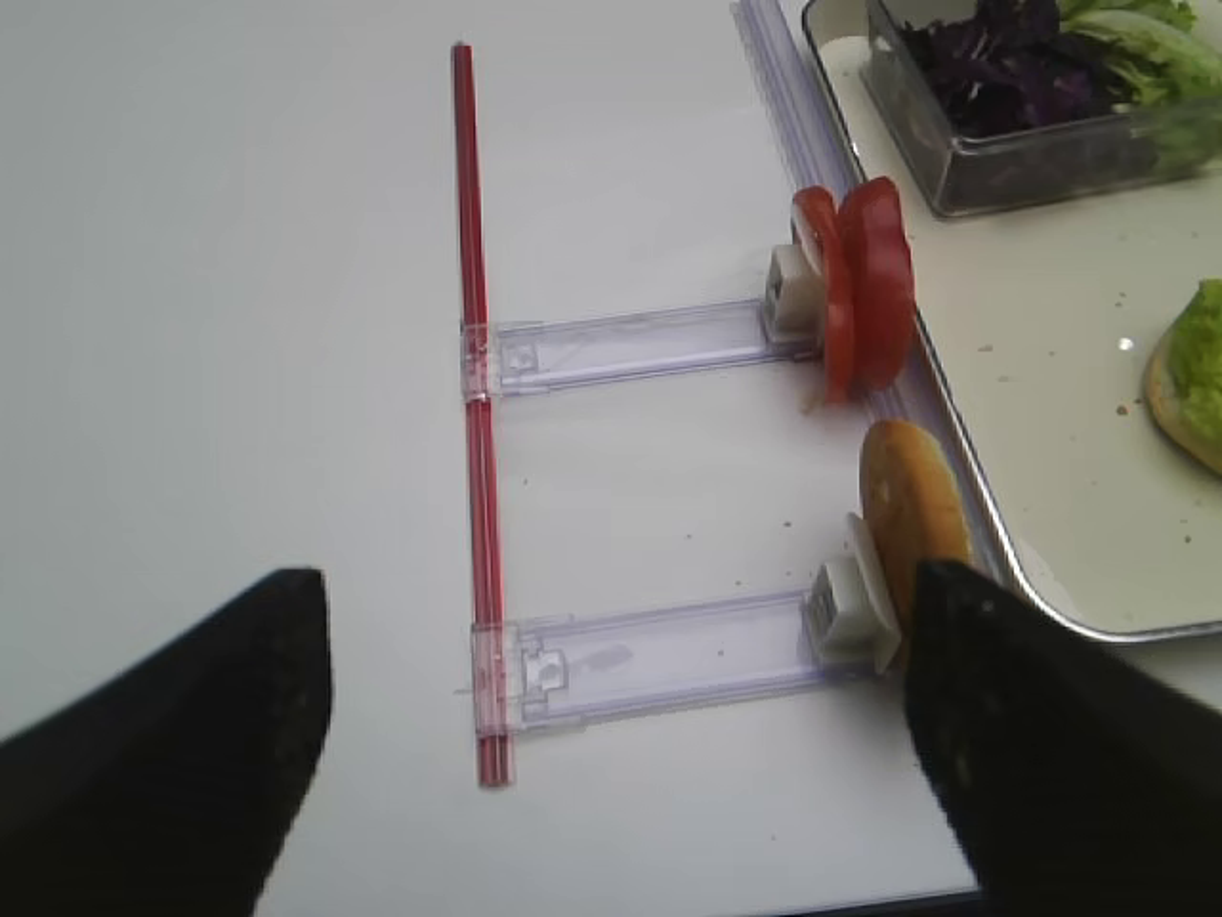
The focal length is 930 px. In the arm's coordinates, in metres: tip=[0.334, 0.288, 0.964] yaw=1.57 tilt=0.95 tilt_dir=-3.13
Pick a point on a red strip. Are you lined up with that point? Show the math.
Red strip: pixel (482, 457)
Where the gripper would land if lowered straight down: (624, 863)
Offset right in the image ≈ -0.054 m
Offset up in the image ≈ 0.145 m
Image right, in the arm's axes = (cos(yaw), sin(yaw)) = (cos(1.57), sin(1.57)) = (0.001, 1.000)
Image up, in the arm's axes = (-sin(yaw), cos(yaw)) = (-1.000, 0.001)
Move = offset right × image right + offset up × image up = -0.054 × (0.001, 1.000) + 0.145 × (-1.000, 0.001) = (-0.145, -0.054) m
New position = tip + move = (0.334, 0.288) + (-0.145, -0.054) = (0.189, 0.234) m
Length of the move = √((-0.145)² + (-0.054)²) = 0.155 m
Lined up (within 0.02 m)? 0.155 ≥ 0.02, so no
